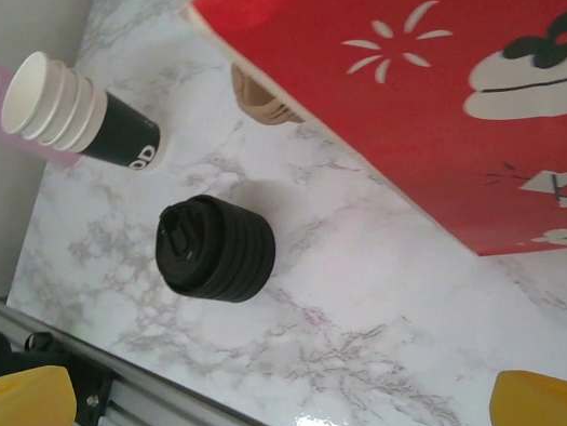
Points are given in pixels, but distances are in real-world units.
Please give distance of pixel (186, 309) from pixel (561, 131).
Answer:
Around 38.3 cm, point to point.
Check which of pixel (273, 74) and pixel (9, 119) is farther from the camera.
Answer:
Pixel (9, 119) is the more distant one.
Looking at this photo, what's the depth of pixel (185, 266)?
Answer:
Its depth is about 34.6 cm.
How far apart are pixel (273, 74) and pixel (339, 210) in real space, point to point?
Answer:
Roughly 26.9 cm.
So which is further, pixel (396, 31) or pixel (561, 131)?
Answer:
It would be pixel (561, 131).
